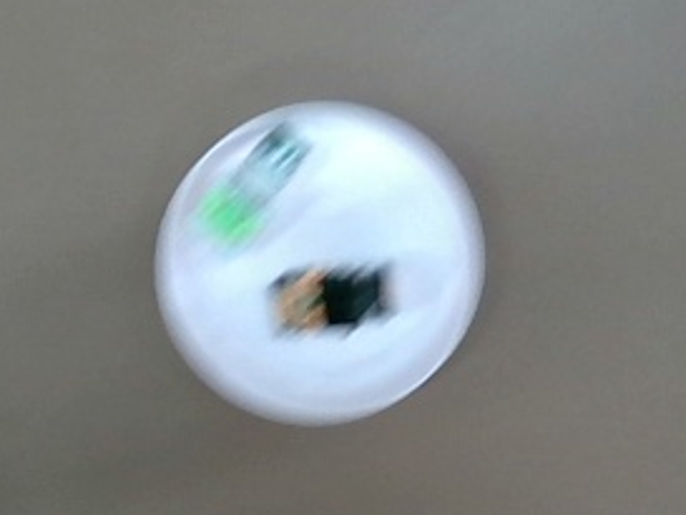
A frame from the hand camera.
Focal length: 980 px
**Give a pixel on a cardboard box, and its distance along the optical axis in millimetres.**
This image doesn't seem to have a cardboard box in it.

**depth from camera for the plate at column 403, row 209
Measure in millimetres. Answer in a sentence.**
It's about 573 mm away.

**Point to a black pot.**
This image doesn't seem to have a black pot in it.

